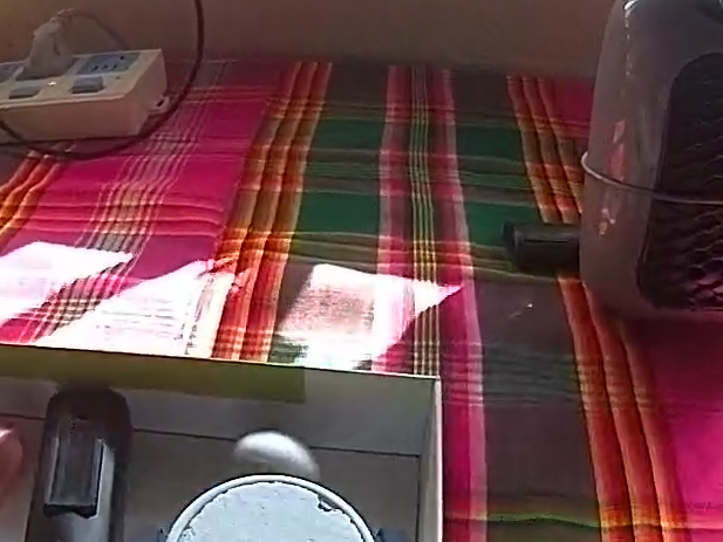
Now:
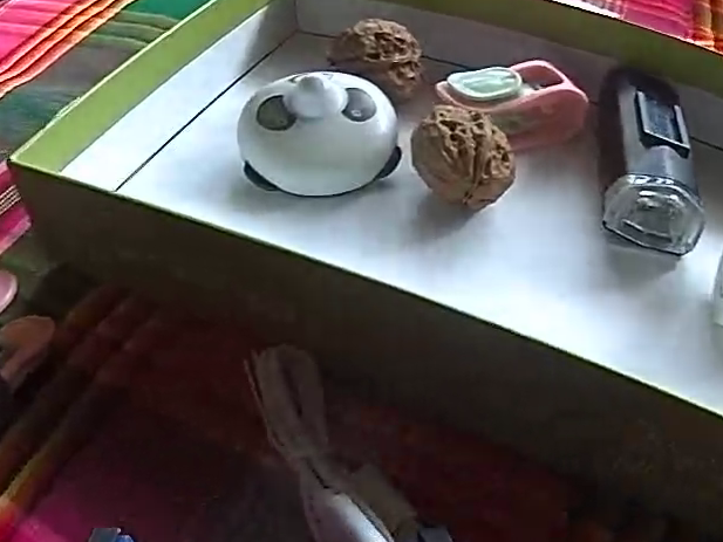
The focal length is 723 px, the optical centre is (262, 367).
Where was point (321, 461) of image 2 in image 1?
out of view
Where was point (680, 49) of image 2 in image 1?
[109, 362]
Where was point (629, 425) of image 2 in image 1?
out of view
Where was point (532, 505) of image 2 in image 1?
out of view
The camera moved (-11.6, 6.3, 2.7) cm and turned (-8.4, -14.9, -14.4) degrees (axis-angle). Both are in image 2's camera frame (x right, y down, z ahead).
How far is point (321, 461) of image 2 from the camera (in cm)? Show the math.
Same point in image 1: out of view, so can't triangulate
Depth by eye ≈ 14.2 cm
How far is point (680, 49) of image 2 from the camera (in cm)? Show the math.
Same point in image 1: (109, 362)
Lens distortion: too large to triangulate
Depth by eye ≈ 18.3 cm
